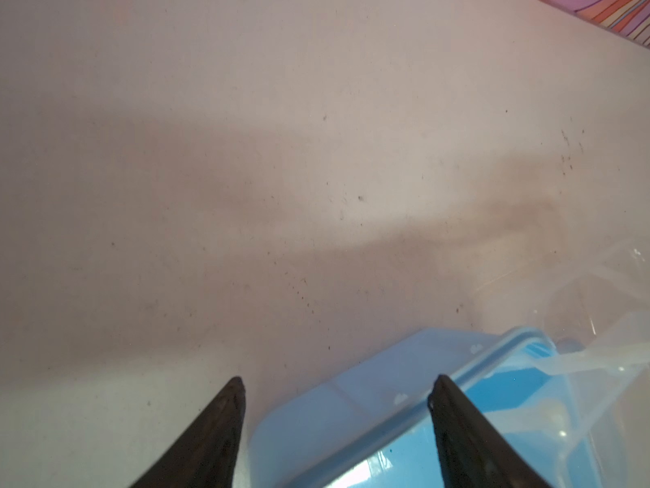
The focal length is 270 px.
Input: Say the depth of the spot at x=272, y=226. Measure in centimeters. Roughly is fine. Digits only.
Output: 16
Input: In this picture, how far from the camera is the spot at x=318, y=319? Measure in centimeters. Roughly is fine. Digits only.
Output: 16
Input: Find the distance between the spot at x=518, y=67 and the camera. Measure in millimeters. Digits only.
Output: 265
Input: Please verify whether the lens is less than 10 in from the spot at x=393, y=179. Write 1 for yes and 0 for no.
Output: 1
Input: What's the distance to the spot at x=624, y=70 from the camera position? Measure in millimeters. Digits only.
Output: 348
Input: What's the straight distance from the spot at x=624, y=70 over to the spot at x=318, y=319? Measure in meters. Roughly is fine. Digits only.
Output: 0.52
